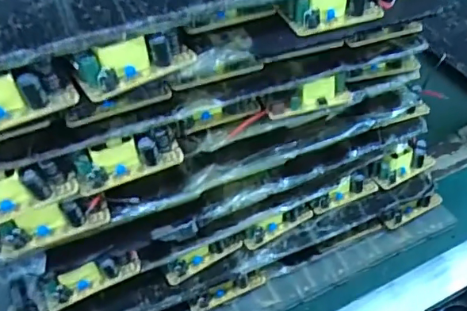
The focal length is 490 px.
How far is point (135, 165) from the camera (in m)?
0.298
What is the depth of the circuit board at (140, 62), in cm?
27.6
